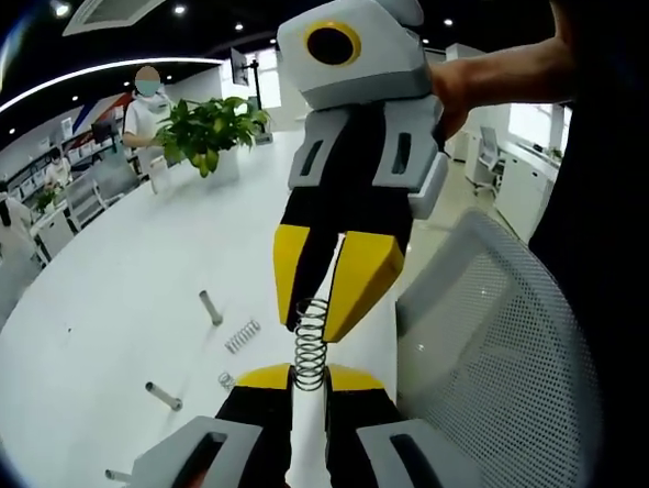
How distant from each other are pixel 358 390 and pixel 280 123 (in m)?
5.67

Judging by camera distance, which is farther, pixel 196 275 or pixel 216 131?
pixel 216 131

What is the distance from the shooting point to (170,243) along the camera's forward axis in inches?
17.76

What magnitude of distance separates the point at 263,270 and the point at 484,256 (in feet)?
1.05

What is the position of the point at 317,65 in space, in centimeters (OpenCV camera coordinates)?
(-0.2, -9.6, 9.8)

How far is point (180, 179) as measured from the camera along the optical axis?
0.88m

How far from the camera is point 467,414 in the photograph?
0.16m

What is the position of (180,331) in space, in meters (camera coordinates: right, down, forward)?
(-0.203, 0.121, 0.266)

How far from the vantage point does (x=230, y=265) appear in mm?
383

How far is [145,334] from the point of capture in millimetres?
253

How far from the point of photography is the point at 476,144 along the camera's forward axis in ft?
8.15

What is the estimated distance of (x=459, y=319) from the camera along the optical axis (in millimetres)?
225

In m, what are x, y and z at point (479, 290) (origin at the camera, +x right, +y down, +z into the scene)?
(0.167, 0.047, 0.205)

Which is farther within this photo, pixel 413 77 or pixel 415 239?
pixel 415 239

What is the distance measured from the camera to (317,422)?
0.18 meters

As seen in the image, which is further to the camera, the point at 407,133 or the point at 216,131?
the point at 216,131

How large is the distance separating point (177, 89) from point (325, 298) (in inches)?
276.87

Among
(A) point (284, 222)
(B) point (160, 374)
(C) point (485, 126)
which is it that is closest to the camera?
(A) point (284, 222)

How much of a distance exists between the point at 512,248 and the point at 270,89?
5.90m

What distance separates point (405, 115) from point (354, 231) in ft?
0.22

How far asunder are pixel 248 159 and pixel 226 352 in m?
0.95

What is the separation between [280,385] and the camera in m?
0.08

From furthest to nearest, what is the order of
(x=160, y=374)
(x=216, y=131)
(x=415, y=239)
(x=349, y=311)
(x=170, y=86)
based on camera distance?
(x=170, y=86) → (x=415, y=239) → (x=216, y=131) → (x=160, y=374) → (x=349, y=311)
